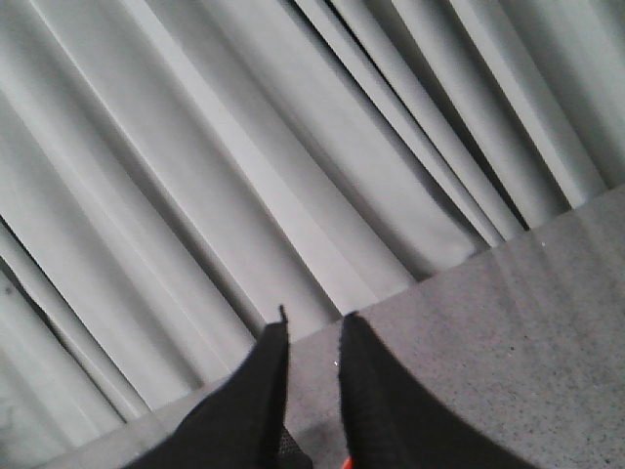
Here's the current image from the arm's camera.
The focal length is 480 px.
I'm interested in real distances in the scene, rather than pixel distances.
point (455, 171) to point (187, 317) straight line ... 48.9 cm
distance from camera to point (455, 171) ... 67.0 cm
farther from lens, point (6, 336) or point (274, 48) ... Point (6, 336)
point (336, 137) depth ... 70.5 cm
